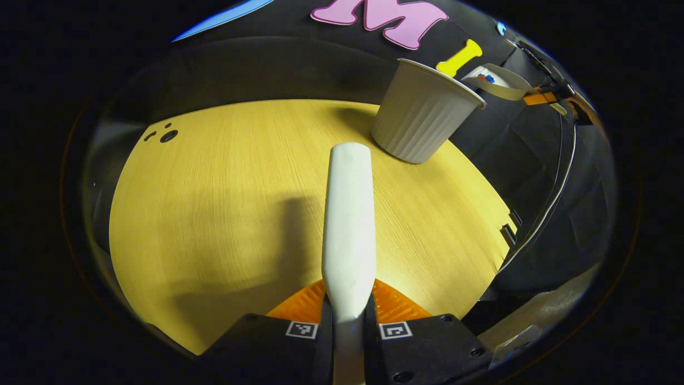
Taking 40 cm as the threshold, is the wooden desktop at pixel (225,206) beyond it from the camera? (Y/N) N.
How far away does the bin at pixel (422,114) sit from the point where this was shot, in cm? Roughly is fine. 30 cm.
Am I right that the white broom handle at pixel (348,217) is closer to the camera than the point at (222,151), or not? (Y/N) Y.
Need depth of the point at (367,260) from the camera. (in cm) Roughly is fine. 10 cm.
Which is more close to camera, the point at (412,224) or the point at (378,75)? The point at (412,224).
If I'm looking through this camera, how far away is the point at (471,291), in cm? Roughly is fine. 22 cm.
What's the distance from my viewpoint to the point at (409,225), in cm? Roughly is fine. 29 cm.
